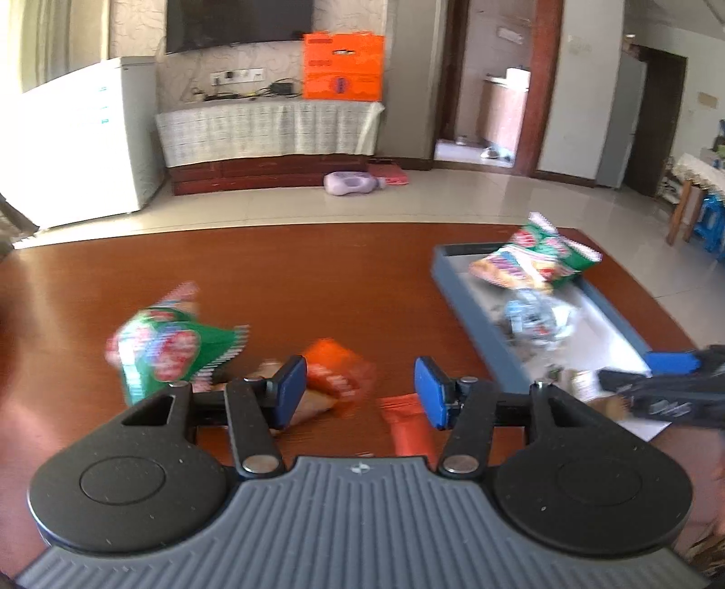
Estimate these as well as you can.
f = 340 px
**Can you estimate how long the orange packet at (338, 373) is, in centimeters?**
6.4

